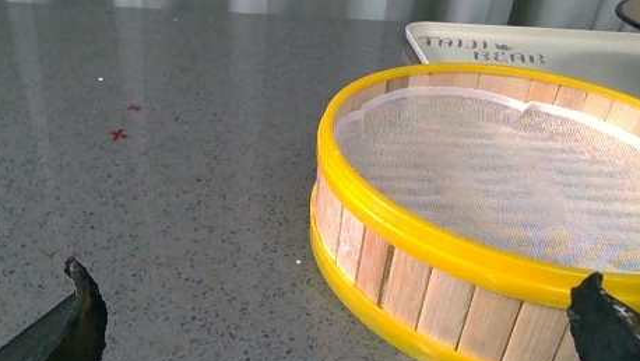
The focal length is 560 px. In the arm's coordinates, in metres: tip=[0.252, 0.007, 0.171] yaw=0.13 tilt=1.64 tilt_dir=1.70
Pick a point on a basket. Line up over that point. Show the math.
Basket: pixel (471, 307)
Where the gripper would land: below the picture
Offset right in the picture ≈ 0.067 m
Offset up in the picture ≈ 0.091 m
Picture right, in the arm's axes = (cos(yaw), sin(yaw)) = (cos(0.13), sin(0.13)) = (0.992, 0.130)
Picture up, in the arm's axes = (-sin(yaw), cos(yaw)) = (-0.130, 0.992)
Move = offset right × picture right + offset up × picture up = 0.067 × (0.992, 0.130) + 0.091 × (-0.130, 0.992) = (0.055, 0.099) m
Goal = tip + move = (0.252, 0.007) + (0.055, 0.099) = (0.307, 0.106) m
Length of the move = √(0.055² + 0.099²) = 0.113 m
Lined up before moving (within 0.02 m)? 0.113 ≥ 0.02, so no
